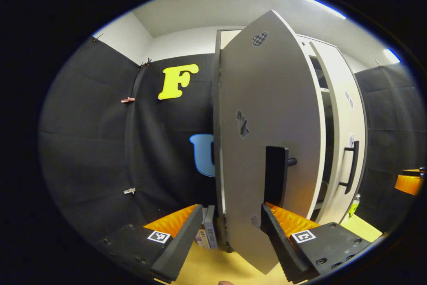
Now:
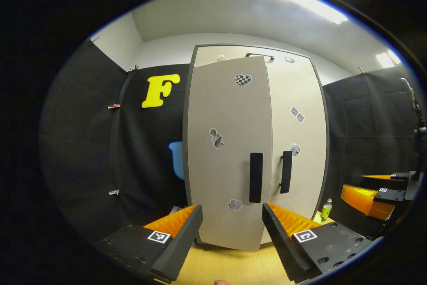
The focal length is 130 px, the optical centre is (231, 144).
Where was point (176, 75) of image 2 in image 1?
[194, 65]
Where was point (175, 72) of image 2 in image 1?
[192, 62]
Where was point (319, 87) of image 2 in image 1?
[351, 74]
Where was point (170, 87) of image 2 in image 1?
[188, 77]
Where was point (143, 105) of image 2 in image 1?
[160, 97]
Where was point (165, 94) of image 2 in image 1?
[184, 85]
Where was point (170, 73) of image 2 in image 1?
[187, 63]
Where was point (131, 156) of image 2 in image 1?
[148, 151]
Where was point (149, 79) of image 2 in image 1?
[164, 70]
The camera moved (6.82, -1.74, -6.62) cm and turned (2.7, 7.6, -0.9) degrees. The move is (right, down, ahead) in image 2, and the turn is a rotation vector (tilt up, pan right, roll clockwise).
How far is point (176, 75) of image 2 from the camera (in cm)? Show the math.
Same point in image 1: (194, 65)
Lens distortion: too large to triangulate
Estimated depth ≈ 87.5 cm
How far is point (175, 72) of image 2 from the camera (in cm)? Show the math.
Same point in image 1: (192, 62)
Lens distortion: too large to triangulate
Estimated depth ≈ 87.1 cm
